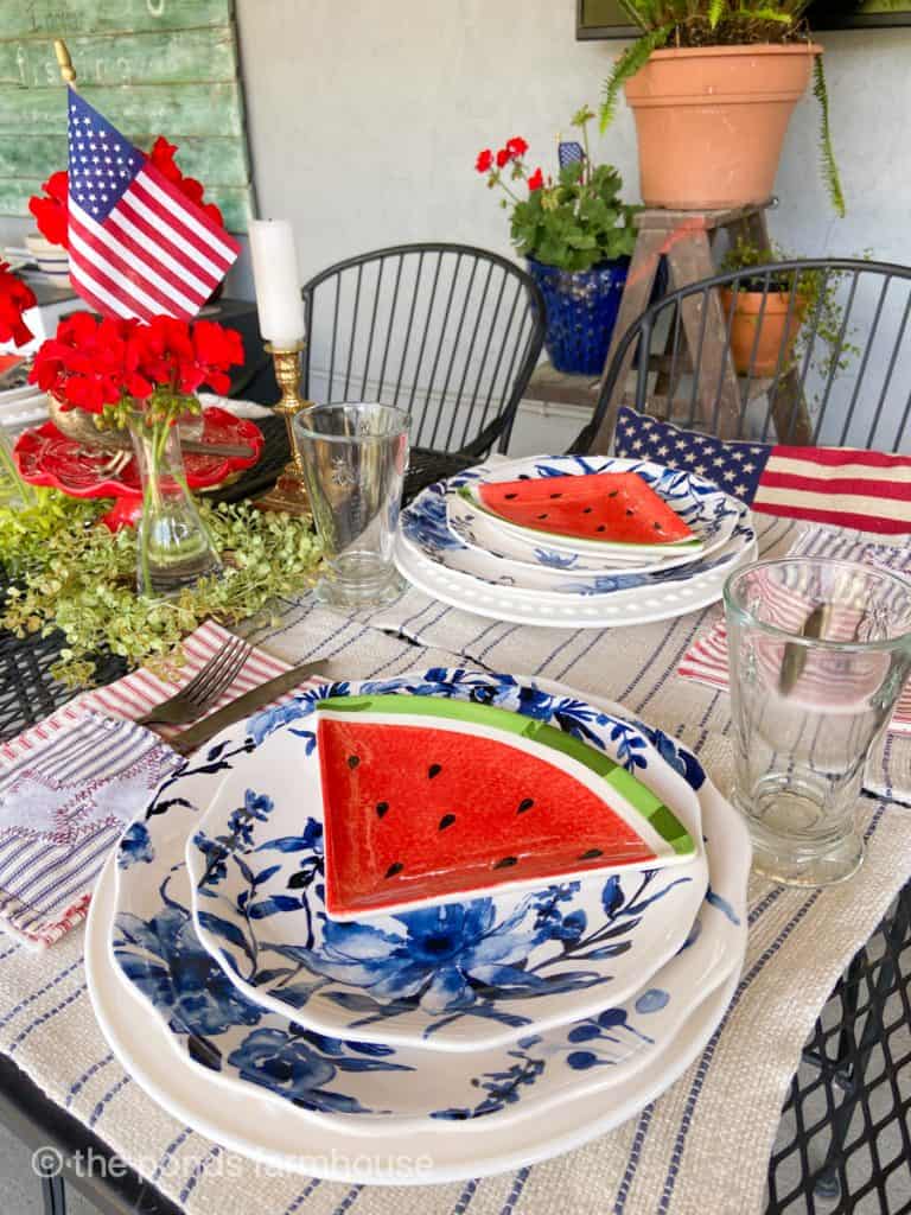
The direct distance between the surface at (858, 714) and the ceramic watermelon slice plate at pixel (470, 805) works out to 20 cm.
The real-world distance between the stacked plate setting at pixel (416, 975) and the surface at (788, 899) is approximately 20 cm.
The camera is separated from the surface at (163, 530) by 98 cm.
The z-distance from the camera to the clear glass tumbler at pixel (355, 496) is 94 cm.
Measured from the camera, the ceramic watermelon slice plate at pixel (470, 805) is 70 cm away.
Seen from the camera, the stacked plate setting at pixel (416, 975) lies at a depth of 63 cm.
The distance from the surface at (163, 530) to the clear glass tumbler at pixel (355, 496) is 15 cm.
